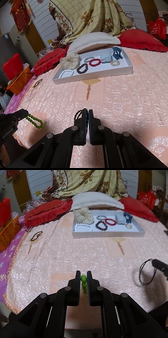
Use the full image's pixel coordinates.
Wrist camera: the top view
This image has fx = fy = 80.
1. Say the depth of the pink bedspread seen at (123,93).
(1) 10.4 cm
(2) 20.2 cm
2
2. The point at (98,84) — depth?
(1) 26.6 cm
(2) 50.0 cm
1
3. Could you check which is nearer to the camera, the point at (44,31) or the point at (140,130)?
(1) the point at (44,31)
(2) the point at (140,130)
2
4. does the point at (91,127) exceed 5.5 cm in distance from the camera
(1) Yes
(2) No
1
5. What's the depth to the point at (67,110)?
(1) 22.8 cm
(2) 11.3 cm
1
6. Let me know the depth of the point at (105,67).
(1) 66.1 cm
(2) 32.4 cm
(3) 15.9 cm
2
